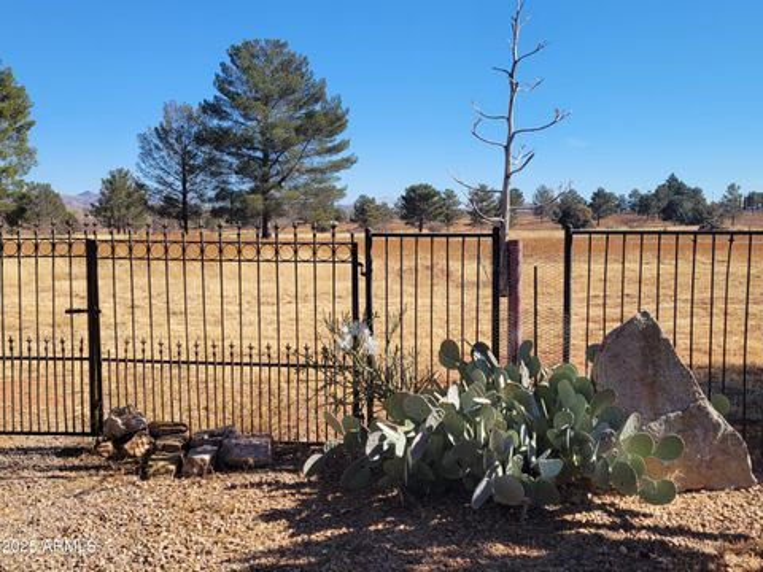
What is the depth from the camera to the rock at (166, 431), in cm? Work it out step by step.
Opposite edges: (147, 430), (189, 430)
Real span across the view: about 36.6 cm
Span in the image = 189 - 147 = 42 px
Focal length: about 770 px
Distance = focal length * real span / span in the image = 770 * 36.6 / 42 = 671.0 cm
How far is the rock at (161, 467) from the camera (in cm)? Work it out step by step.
Opposite edges: (140, 467), (182, 463)
Real span across the view: about 33.8 cm
Span in the image = sqrt((182 - 140)^2 + (467 - 463)^2) = 42 px
Distance = focal length * real span / span in the image = 770 * 33.8 / 42 = 619.7 cm
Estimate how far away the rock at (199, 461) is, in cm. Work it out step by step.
Opposite edges: (182, 461), (214, 461)
Real span across the view: about 25.6 cm
Span in the image = 214 - 182 = 32 px
Distance = focal length * real span / span in the image = 770 * 25.6 / 32 = 616.0 cm
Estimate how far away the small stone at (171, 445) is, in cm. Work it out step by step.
Opposite edges: (151, 443), (185, 444)
Real span across the view: about 29.4 cm
Span in the image = sqrt((185 - 151)^2 + (444 - 443)^2) = 34 px
Distance = focal length * real span / span in the image = 770 * 29.4 / 34 = 665.8 cm
